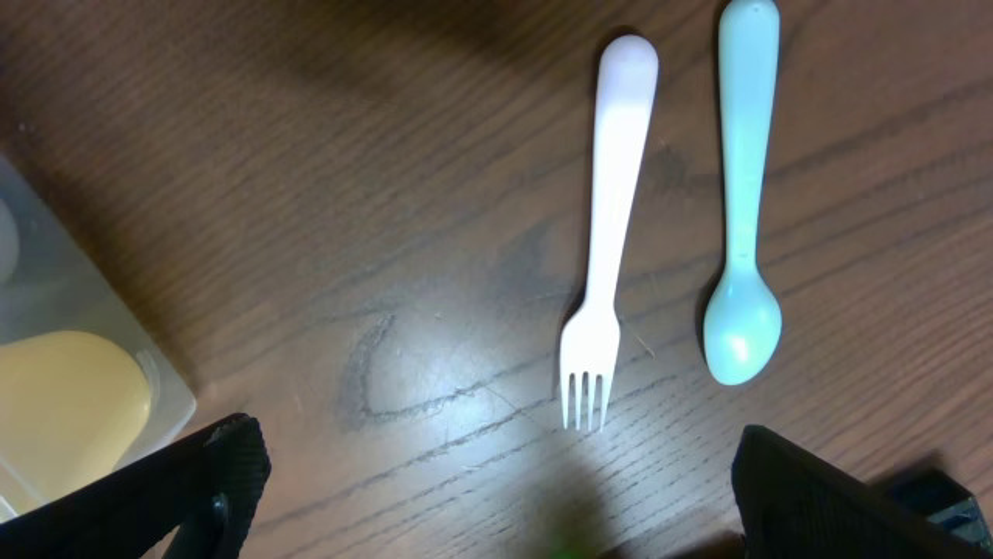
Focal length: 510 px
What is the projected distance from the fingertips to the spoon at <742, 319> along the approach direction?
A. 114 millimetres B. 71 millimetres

A.

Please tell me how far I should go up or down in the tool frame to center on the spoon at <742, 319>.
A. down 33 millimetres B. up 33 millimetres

A.

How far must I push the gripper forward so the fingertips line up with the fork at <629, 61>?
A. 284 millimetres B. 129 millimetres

B.

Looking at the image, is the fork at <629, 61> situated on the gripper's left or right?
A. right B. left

A.

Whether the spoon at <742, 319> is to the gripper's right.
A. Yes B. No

A.

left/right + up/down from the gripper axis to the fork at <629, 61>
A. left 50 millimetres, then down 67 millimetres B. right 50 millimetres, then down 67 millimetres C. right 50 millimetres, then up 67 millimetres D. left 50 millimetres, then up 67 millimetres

C.

